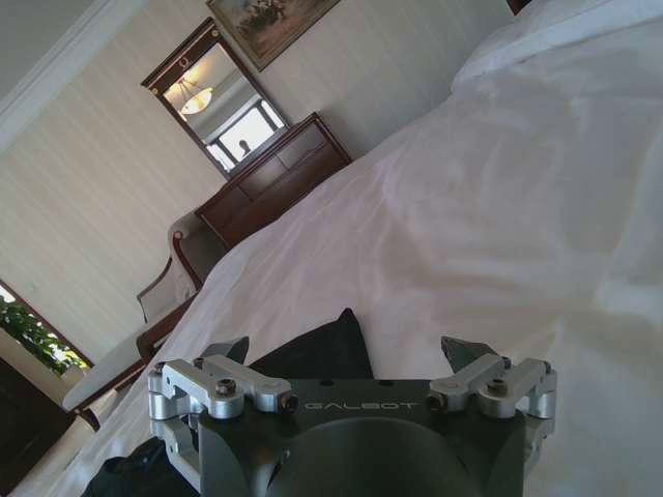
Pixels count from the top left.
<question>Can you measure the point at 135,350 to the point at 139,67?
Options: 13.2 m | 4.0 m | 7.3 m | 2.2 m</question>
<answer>2.2 m</answer>
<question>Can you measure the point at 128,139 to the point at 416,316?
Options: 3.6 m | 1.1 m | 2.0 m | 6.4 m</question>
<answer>3.6 m</answer>
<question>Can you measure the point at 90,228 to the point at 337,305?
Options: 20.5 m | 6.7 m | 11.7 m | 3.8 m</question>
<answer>3.8 m</answer>
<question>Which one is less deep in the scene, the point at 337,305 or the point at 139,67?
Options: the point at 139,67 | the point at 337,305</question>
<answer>the point at 337,305</answer>
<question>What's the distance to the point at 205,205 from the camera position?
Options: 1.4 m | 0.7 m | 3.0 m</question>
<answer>3.0 m</answer>
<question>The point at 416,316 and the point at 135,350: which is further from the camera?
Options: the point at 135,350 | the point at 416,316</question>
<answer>the point at 135,350</answer>
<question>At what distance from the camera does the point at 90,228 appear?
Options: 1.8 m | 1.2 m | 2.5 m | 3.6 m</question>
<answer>3.6 m</answer>
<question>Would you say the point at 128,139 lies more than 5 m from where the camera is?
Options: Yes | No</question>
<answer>No</answer>
